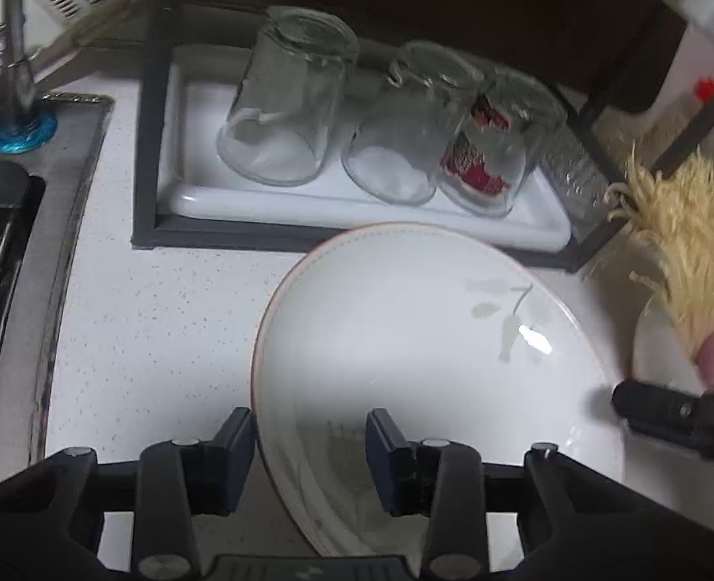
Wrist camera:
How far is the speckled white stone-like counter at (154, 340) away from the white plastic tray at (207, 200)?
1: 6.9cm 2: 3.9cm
1
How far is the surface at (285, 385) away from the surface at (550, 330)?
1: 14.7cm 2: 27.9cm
1
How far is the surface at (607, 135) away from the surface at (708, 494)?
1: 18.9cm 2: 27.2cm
2
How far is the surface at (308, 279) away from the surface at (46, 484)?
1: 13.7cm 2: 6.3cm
1
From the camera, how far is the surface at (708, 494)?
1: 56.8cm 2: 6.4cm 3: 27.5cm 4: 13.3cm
3
